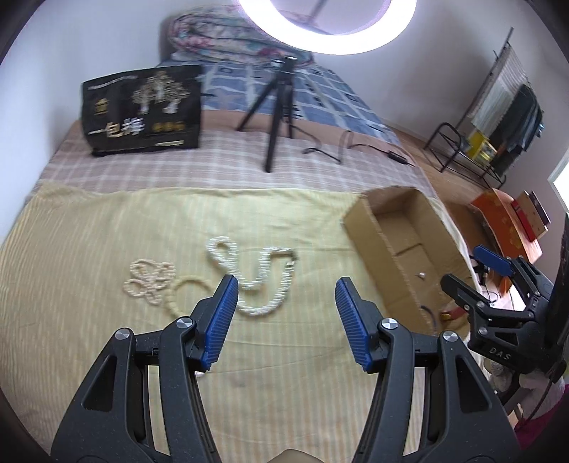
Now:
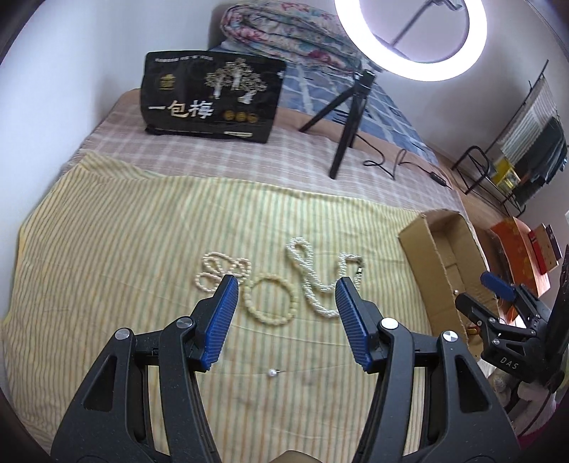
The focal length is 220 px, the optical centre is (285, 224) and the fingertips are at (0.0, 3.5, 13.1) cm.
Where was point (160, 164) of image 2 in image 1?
[100, 184]
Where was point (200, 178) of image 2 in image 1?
[132, 192]
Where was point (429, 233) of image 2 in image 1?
[370, 214]
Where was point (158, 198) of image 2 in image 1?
[97, 216]
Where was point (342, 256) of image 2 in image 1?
[266, 251]
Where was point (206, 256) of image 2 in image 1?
[134, 264]
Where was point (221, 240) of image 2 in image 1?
[147, 248]
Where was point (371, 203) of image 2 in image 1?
[308, 192]
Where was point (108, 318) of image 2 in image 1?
[63, 327]
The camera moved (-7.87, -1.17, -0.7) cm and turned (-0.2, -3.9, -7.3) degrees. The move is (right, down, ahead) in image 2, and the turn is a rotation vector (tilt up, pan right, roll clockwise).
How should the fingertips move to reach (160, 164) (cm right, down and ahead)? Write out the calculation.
Match in image 1: (100, 184)
Lens distortion: too large to triangulate
Depth by eye ≈ 27.8 cm
Right of the camera ≈ -18.5 cm
Down from the camera ≈ -8.9 cm
Offset = (right, down, depth) - fingertips = (-18.5, -8.9, 27.8) - (0.0, 3.5, 13.1) = (-18.5, -12.4, 14.7) cm
If I closed now, would that point be between the fingertips? no
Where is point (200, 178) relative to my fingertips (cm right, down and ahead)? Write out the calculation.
Match in image 1: (132, 192)
Lens distortion: too large to triangulate
Depth by eye ≈ 27.6 cm
Right of the camera ≈ -11.5 cm
Down from the camera ≈ -6.2 cm
Offset = (right, down, depth) - fingertips = (-11.5, -6.2, 27.6) - (0.0, 3.5, 13.1) = (-11.5, -9.7, 14.5) cm
If I closed now, would that point be between the fingertips? no
